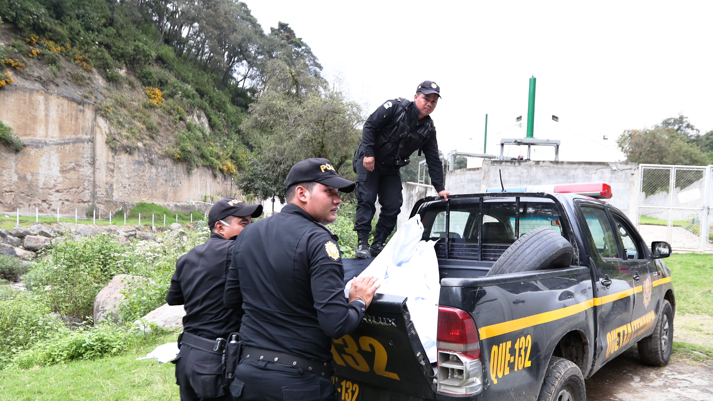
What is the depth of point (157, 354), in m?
3.324
